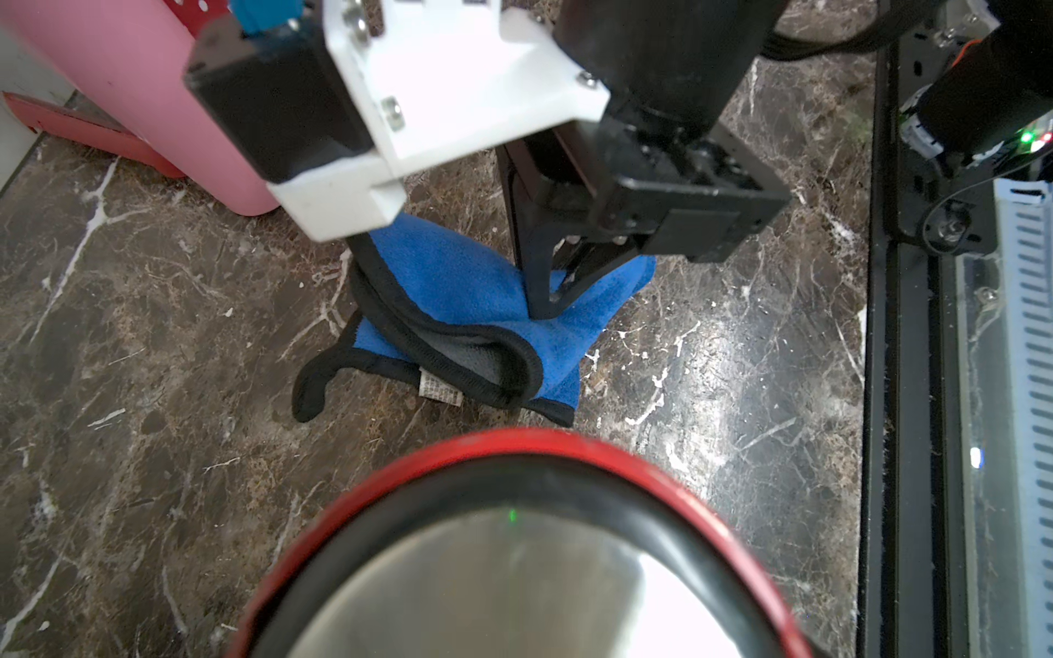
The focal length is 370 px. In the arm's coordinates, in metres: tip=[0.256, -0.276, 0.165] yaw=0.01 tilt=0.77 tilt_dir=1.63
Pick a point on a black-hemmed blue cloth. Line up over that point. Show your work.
Black-hemmed blue cloth: at (455, 284)
Where the gripper would land: (532, 482)
Offset right in the picture ≈ -0.033 m
Offset up in the picture ≈ 0.087 m
Picture right, in the arm's axes = (cos(yaw), sin(yaw)) = (cos(0.01), sin(0.01)) = (1.000, 0.010)
Picture up, in the arm's axes = (-sin(yaw), cos(yaw)) = (-0.010, 1.000)
Move = offset right · picture right + offset up · picture up = -0.033 · (1.000, 0.010) + 0.087 · (-0.010, 1.000) = (-0.034, 0.087) m
New position = tip + move = (0.256, -0.276) + (-0.034, 0.087) = (0.222, -0.189) m
Distance to move = √((-0.034)² + 0.087²) = 0.093 m
Lined up to begin with (within 0.02 m)? 0.093 ≥ 0.02, so no
